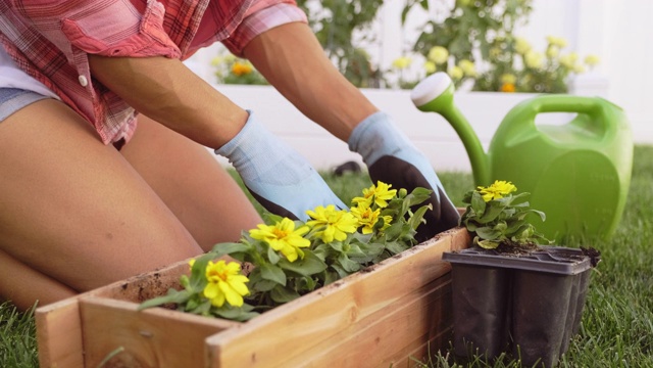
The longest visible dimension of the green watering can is 0.37 m.
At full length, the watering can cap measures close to 0.06 m.
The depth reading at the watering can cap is 1.72 m.
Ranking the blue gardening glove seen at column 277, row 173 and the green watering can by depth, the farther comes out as the green watering can.
